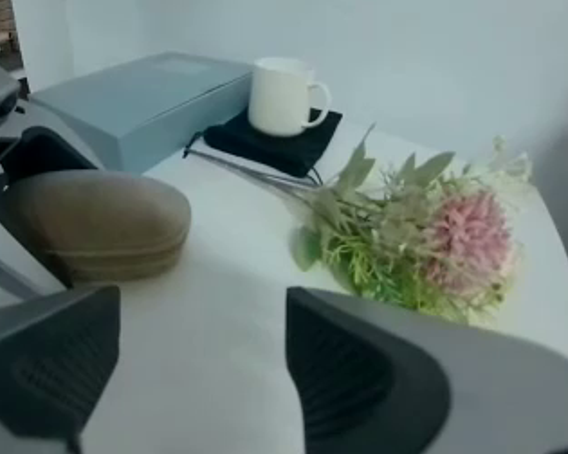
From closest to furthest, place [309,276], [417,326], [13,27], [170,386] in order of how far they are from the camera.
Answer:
1. [417,326]
2. [170,386]
3. [309,276]
4. [13,27]

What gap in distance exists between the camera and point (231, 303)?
7.71 inches

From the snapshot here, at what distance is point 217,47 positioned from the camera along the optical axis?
461mm

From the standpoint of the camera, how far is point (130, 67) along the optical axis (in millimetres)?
361

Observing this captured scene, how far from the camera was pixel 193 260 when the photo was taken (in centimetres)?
21.2

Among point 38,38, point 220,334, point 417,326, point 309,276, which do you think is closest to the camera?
point 417,326

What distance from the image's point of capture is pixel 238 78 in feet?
1.185

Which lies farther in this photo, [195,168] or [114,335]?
[195,168]

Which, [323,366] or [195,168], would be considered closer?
[323,366]

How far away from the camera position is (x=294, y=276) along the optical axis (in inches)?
8.68

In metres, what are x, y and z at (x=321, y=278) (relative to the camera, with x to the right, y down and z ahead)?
(0.029, 0.040, 0.223)

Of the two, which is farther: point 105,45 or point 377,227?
point 105,45

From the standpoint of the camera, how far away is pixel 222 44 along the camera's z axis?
0.453 meters

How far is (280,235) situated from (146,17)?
61.2 centimetres

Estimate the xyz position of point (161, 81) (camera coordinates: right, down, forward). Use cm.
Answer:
(-16.7, -20.4, 31.9)

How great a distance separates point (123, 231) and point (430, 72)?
1.552ft

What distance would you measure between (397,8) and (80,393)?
20.57 inches

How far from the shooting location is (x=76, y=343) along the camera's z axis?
6.5cm

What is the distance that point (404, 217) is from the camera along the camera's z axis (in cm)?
19.1

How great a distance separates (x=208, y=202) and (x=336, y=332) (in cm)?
20.3

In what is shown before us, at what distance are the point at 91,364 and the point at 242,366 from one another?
11.4 cm

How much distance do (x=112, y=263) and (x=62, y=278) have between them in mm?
36

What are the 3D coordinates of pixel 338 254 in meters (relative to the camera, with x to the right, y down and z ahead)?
(0.039, 0.020, 0.208)
